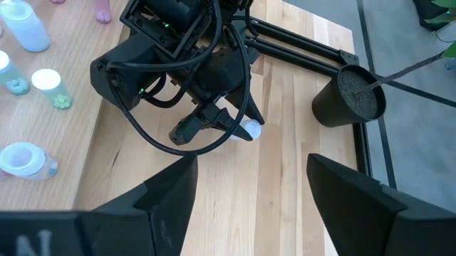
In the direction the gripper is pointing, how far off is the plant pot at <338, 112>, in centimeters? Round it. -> 34 cm
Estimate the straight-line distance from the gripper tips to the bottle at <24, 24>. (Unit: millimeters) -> 345 mm
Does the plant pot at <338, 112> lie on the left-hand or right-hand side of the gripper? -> right
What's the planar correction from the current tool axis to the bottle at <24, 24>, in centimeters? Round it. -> left: 26 cm, up: 8 cm
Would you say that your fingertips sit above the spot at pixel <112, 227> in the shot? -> yes
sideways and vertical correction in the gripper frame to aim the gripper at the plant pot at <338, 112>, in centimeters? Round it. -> right: 20 cm, down: 8 cm
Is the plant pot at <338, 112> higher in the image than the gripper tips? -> yes
